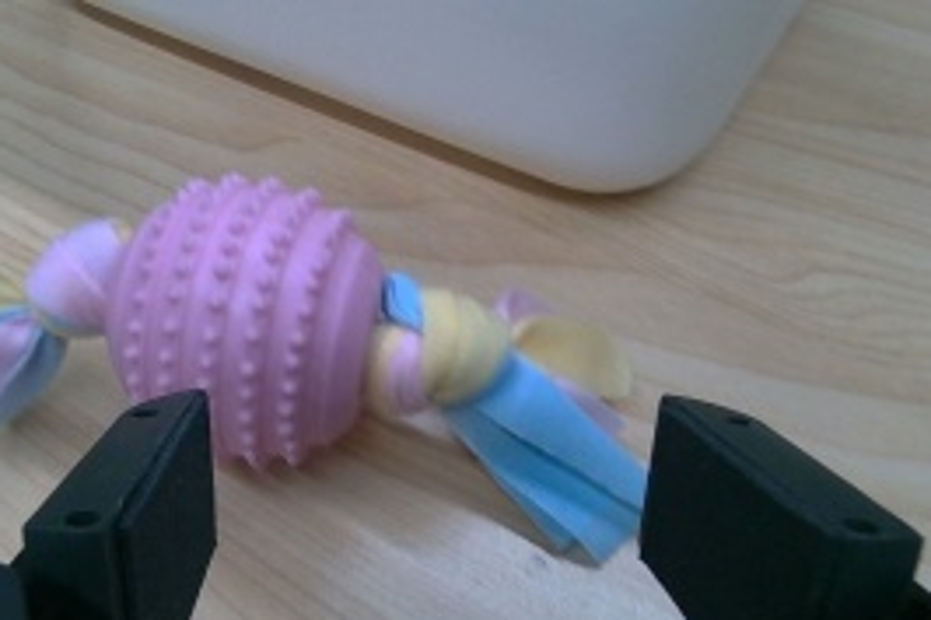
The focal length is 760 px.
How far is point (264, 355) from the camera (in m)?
0.131
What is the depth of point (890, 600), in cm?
7.1
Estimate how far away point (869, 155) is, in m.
0.220
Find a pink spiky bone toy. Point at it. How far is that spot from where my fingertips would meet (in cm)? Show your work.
Where the fingertips would meet: pixel (425, 478), depth ~ 11.2 cm
Pink spiky bone toy: pixel (246, 306), depth ~ 12.8 cm
Forward = object depth - fingertip depth = 12.8 - 11.2 = 1.6 cm
Right of the fingertips ~ -2.9 cm
Down from the fingertips ~ -2.8 cm
Total distance = sqrt(forward**2 + right**2 + down**2) = sqrt(1.6**2 + (-2.9)**2 + (-2.8)**2) = 4.3 cm
